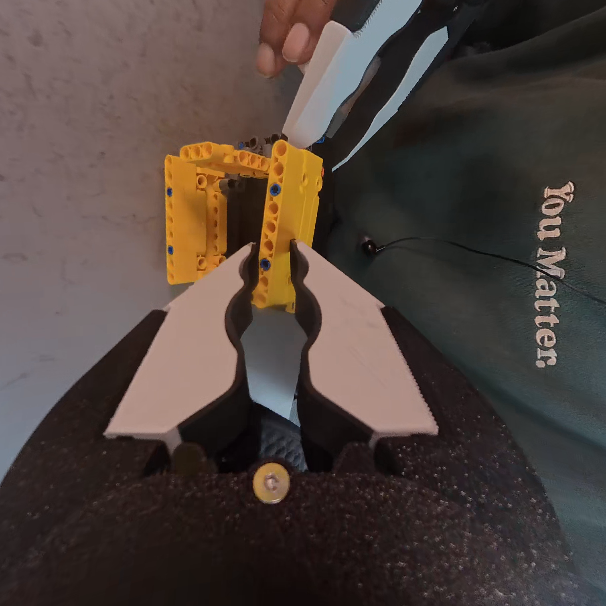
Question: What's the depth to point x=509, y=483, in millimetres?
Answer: 62 millimetres

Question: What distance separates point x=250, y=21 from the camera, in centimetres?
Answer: 18.8 centimetres

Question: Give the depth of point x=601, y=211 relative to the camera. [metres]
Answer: 0.220 metres

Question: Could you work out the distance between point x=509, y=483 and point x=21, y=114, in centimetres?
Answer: 19.4 centimetres

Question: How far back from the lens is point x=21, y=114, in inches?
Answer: 4.6 inches

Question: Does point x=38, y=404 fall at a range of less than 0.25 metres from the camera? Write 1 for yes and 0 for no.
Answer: 1

